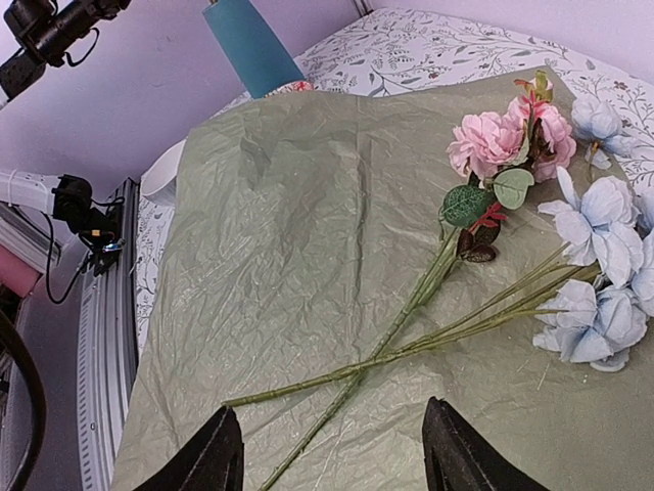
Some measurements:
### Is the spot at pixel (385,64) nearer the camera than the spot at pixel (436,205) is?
no

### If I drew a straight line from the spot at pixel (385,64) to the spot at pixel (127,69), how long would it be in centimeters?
around 55.7 cm

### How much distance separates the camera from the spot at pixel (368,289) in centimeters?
around 28.8 cm

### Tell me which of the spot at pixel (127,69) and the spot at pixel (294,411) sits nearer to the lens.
the spot at pixel (294,411)

